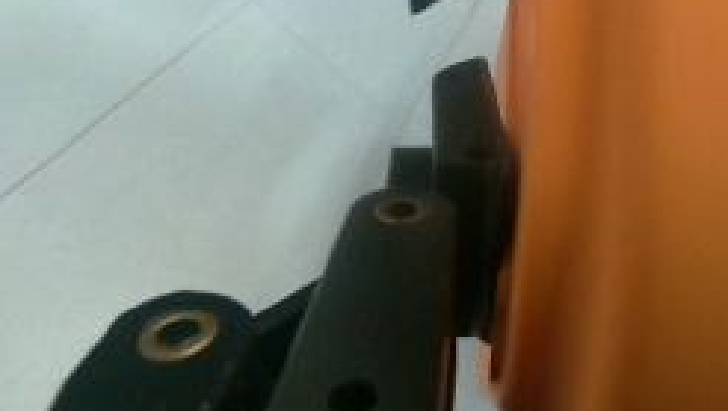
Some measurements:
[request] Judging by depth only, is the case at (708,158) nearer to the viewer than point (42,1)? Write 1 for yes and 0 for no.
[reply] 1
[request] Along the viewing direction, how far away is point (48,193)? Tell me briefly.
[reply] 20.7 centimeters or so.
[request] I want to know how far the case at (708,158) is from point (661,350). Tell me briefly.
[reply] Close to 1.6 centimeters.
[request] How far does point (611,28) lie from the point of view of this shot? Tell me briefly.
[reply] Its depth is about 5.4 centimeters.
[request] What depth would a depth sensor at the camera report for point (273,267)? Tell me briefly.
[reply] I'd say 23.7 centimeters.
